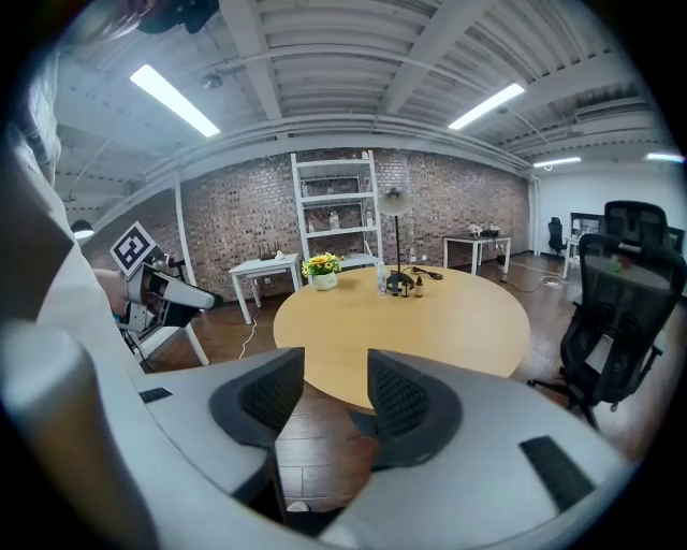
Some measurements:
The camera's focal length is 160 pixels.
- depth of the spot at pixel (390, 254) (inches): 111.6
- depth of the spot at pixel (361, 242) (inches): 107.2
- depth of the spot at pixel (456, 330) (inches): 15.1
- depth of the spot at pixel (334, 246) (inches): 105.4
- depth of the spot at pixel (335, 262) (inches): 34.1
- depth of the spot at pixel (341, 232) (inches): 78.1
